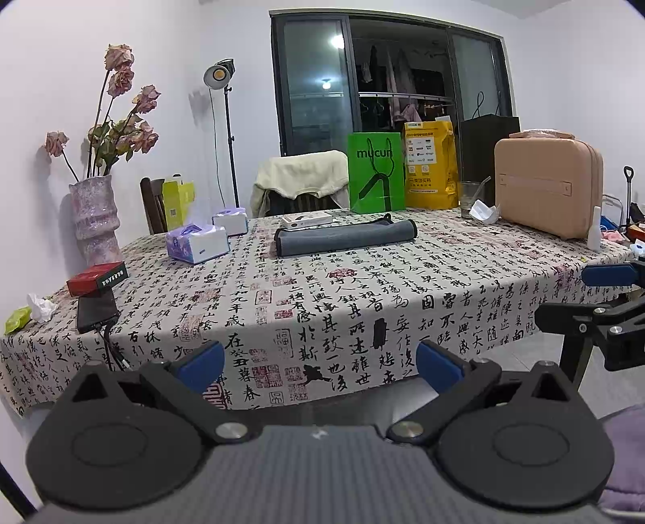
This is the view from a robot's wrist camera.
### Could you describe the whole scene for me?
A table draped in a white cloth covered with black and red Chinese-style characters stands in a white-walled room. On it are a vase of dried-looking pink flowers, tissue packs, a long grey roll, green and yellow bags and a tan case. Behind it are a lamp and a dark-framed window with clothes hanging beyond, while black gripper parts with blue tips fill the foreground.

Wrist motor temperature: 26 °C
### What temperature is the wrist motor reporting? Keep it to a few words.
26 °C

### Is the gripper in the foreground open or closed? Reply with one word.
Open

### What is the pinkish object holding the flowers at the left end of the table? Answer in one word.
Vase

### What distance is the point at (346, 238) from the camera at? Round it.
58 centimetres.

